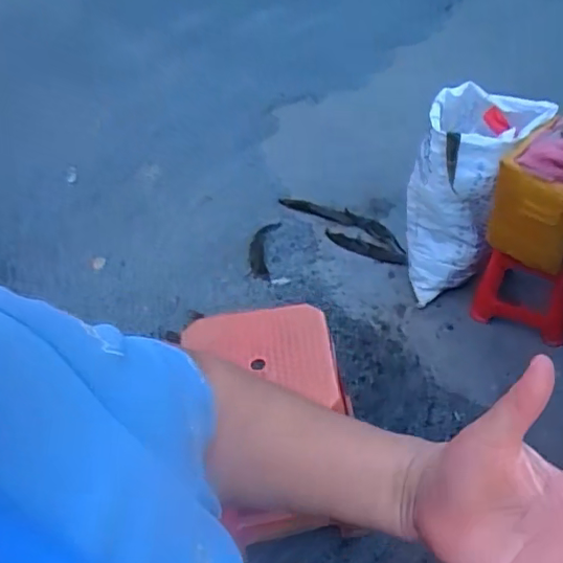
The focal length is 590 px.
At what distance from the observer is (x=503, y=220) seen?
1.527 meters

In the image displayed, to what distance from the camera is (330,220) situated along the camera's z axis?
223.1 cm

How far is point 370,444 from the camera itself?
14.27 inches

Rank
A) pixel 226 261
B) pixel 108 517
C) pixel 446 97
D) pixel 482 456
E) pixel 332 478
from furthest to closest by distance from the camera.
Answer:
1. pixel 226 261
2. pixel 446 97
3. pixel 332 478
4. pixel 482 456
5. pixel 108 517

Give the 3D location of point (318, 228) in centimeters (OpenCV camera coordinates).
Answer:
(16.4, -19.4, 224.1)

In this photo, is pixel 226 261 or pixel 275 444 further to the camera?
pixel 226 261

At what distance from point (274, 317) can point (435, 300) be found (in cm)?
77.7

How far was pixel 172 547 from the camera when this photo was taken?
0.243m

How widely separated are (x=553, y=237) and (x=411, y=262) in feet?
1.643

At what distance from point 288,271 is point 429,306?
492mm

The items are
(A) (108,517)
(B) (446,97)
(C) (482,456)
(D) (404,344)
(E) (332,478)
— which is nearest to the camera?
(A) (108,517)

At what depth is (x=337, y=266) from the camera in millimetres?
2037

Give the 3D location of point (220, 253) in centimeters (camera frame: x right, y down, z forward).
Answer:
(-17.7, -9.0, 215.1)

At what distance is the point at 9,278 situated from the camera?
2.544 meters

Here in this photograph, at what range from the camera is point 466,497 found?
30.3 cm

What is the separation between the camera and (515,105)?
1596 mm

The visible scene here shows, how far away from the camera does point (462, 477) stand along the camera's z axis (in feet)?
1.000

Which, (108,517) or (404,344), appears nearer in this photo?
(108,517)

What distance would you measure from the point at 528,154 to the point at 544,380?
1200mm

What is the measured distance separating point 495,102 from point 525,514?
1551mm

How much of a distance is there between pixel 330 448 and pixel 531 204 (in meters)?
1.242

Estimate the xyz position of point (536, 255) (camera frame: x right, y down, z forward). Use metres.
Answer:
(0.695, -0.075, 1.493)
